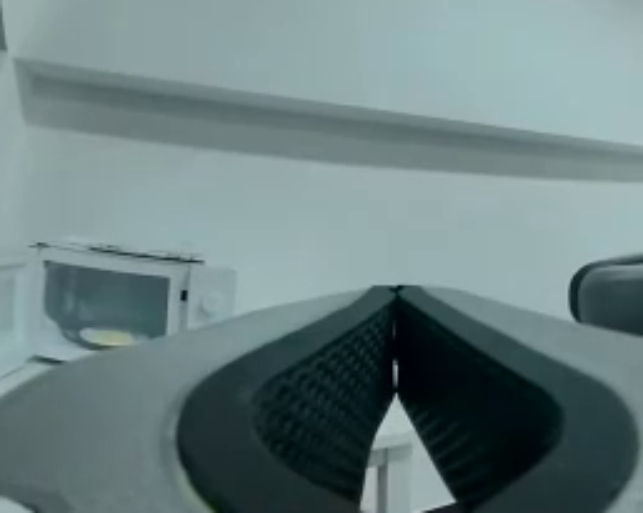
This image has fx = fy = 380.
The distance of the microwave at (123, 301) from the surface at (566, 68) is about 181.4 centimeters.
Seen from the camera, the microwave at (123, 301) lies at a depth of 96.8 centimeters.
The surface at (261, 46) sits 102.2 centimeters from the camera.
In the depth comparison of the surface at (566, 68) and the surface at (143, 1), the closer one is the surface at (143, 1).
